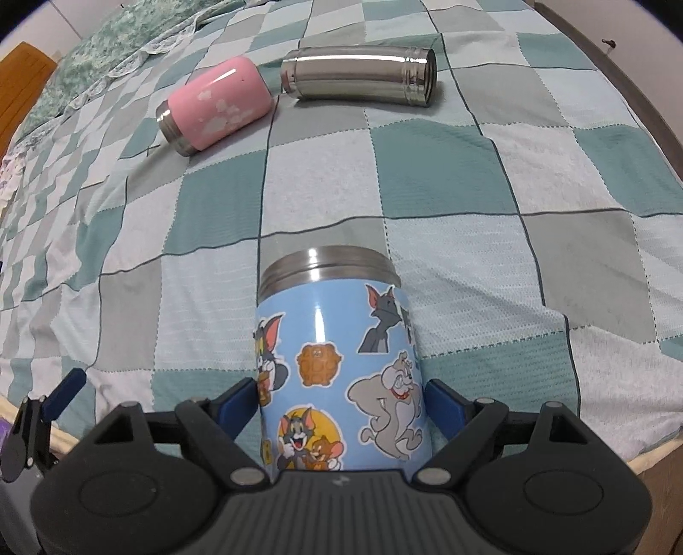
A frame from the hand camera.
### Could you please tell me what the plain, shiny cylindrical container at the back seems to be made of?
Silver-coloured metal

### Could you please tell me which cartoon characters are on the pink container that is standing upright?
The pink container is actually lying on its side, and it has pale shapes on it rather than cartoon characters.

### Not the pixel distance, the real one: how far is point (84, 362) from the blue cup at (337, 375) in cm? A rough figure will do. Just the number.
31

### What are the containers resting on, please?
A checkered, quilted-looking fabric cover

